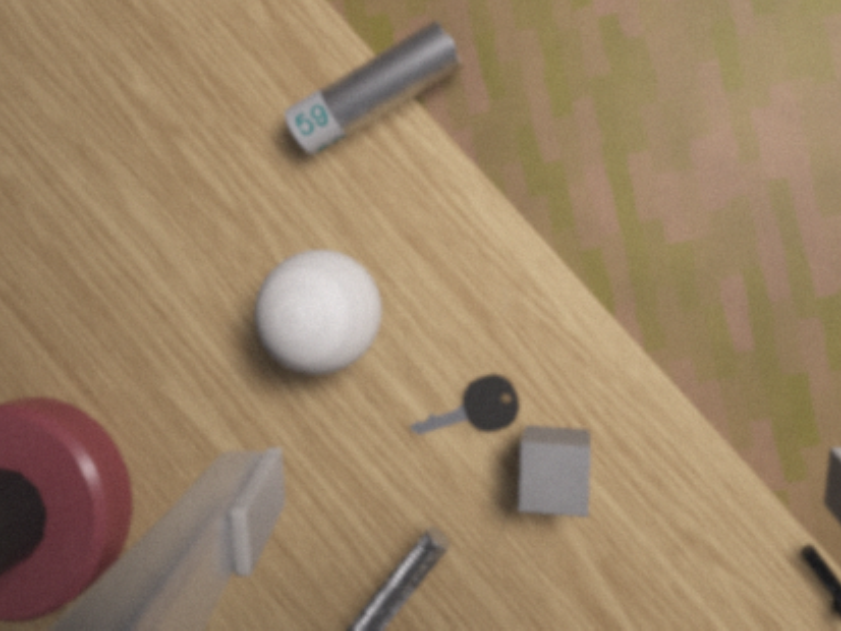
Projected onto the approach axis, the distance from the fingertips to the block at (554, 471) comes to 0.14 metres.
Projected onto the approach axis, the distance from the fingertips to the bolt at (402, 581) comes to 0.14 metres.
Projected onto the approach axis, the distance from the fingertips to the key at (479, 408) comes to 0.16 metres.
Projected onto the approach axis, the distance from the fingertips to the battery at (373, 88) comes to 0.18 metres.
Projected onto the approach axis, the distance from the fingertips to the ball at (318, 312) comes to 0.14 metres.
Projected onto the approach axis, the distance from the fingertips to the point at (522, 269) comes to 0.18 metres.
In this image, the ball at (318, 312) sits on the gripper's left.
